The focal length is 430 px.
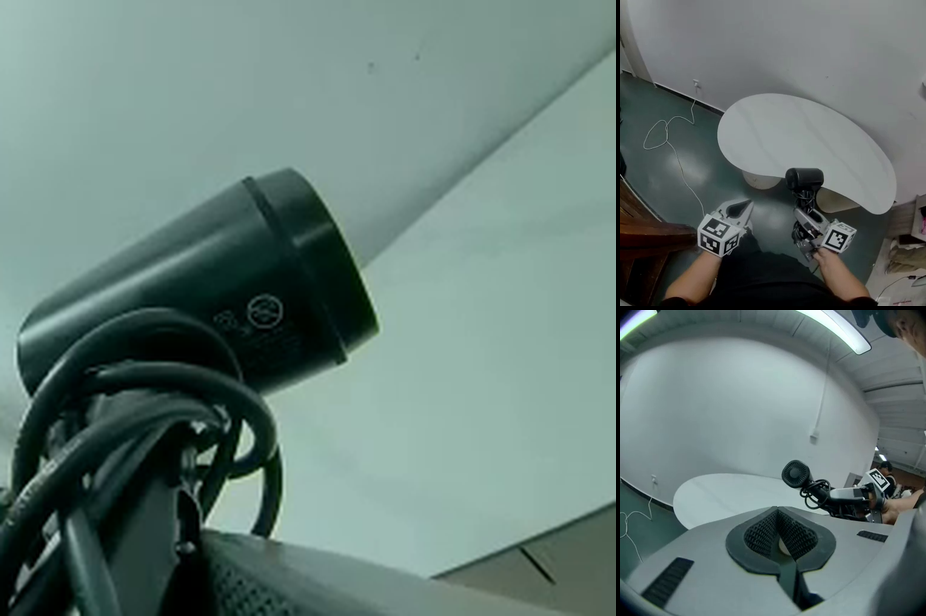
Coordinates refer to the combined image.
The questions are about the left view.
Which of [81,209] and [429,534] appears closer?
[429,534]

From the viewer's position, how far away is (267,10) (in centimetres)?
63.1

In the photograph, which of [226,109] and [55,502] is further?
[226,109]

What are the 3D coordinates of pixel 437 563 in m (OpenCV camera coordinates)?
(0.112, 0.187, 0.325)

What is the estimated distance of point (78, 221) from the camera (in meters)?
1.056

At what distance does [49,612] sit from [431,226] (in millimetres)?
750

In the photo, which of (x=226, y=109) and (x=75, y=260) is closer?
(x=226, y=109)

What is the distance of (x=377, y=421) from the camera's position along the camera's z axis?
0.516 metres

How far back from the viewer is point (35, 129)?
86.8 cm

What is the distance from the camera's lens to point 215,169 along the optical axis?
854 millimetres

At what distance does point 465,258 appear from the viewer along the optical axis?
1.981ft

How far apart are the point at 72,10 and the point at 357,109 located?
1.837 feet

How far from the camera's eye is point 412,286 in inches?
26.44

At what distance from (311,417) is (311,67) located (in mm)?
538

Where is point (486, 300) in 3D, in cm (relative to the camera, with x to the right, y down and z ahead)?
(19.9, -0.8, 51.6)

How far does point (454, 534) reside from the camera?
0.335m

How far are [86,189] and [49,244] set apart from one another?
0.318m
